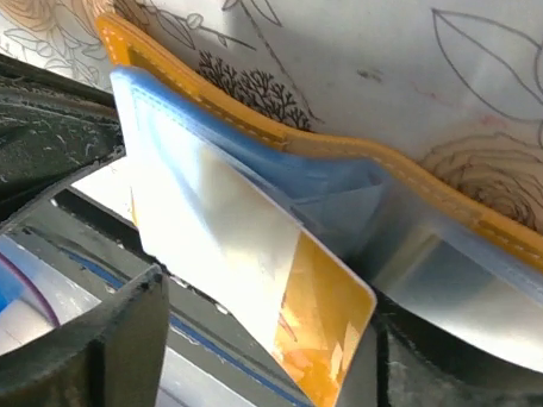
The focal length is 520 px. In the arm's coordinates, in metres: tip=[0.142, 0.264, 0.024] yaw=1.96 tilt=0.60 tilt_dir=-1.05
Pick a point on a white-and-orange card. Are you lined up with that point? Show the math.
White-and-orange card: at (254, 256)
Spot straight below the gripper: (248, 276)
Error right in the picture ≈ 0.004 m
Error up in the picture ≈ 0.020 m
Picture right, in the arm's axes = (cos(yaw), sin(yaw)) = (cos(1.96), sin(1.96)) = (-0.379, 0.925)
Picture up, in the arm's axes = (-sin(yaw), cos(yaw)) = (-0.925, -0.379)
Move = error right × picture right + error up × picture up = 0.004 × (-0.379, 0.925) + 0.020 × (-0.925, -0.379) = (-0.020, -0.004) m
New position = tip + move = (0.142, 0.264) + (-0.020, -0.004) = (0.122, 0.260) m
Distance to move = √((-0.020)² + (-0.004)²) = 0.02040 m
Lined up (within 0.02 m)? 0.02040 ≥ 0.02, so no
